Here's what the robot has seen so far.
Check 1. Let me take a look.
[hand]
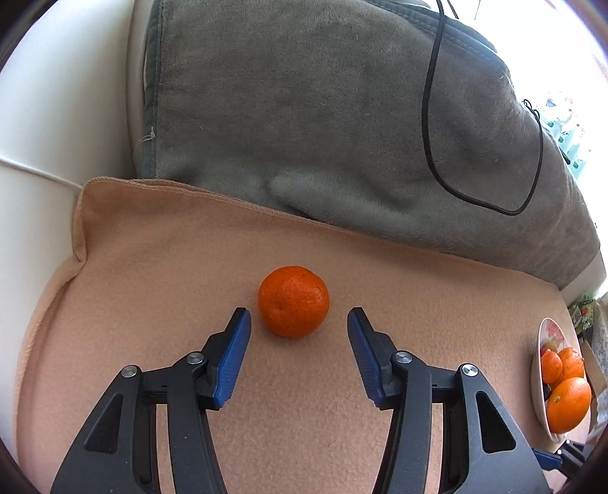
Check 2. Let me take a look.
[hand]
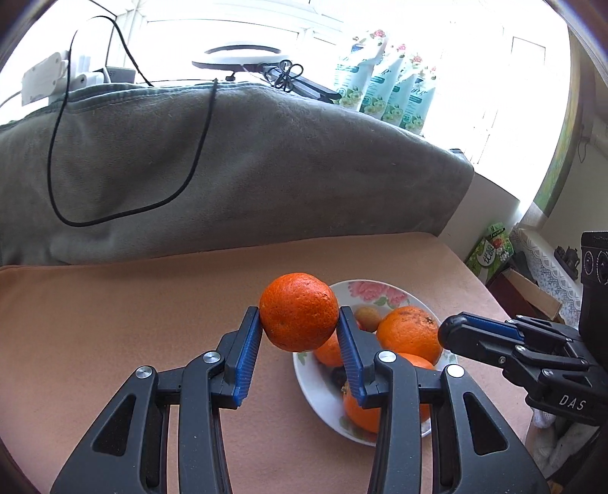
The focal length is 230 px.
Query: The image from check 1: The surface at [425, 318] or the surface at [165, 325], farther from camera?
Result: the surface at [425, 318]
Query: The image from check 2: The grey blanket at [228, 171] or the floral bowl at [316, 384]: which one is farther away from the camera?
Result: the grey blanket
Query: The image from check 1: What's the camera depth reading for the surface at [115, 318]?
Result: 10.7 cm
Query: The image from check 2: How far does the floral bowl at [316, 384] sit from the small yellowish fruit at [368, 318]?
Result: 9.0 cm
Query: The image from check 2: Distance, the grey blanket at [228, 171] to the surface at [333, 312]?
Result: 16.3 cm
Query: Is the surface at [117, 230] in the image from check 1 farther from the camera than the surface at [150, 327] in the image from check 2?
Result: no
